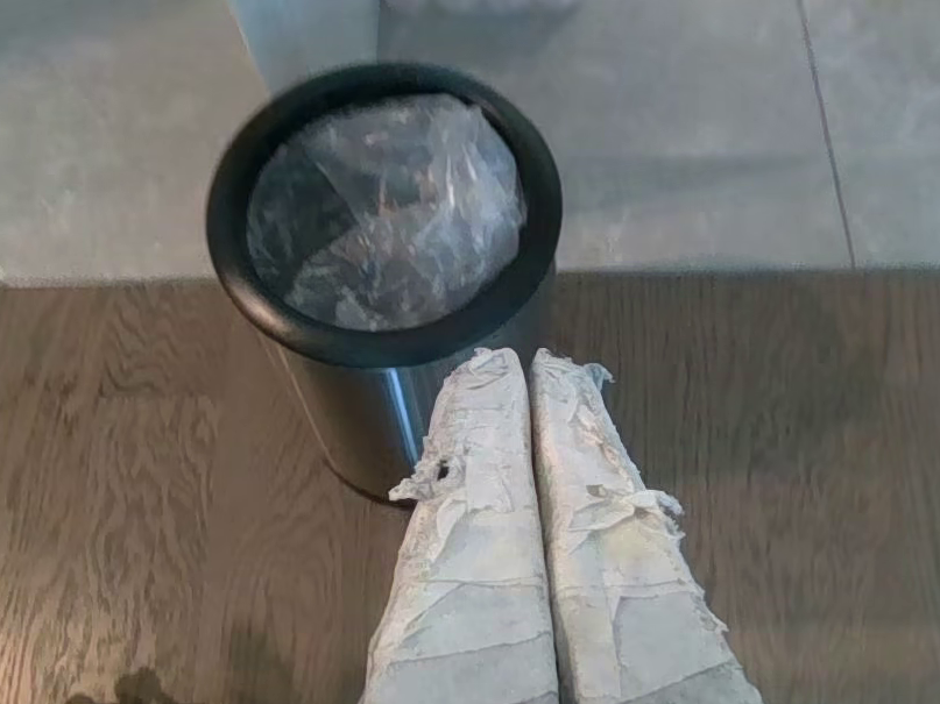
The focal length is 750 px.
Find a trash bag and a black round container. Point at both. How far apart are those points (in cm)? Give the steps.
Trash bag: at (386, 205), depth ~ 42.0 cm
Black round container: at (365, 374), depth ~ 41.6 cm
Difference in the image plane ~ 9.5 cm
Depth difference = 42.0 - 41.6 = 0.4 cm
Straight-line distance = sqrt(difference in the image plane**2 + depth difference**2) = sqrt(9.5**2 + 0.4**2) = 9.5 cm
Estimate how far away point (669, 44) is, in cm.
90.6
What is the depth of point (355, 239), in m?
0.42
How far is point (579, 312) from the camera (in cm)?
78.6
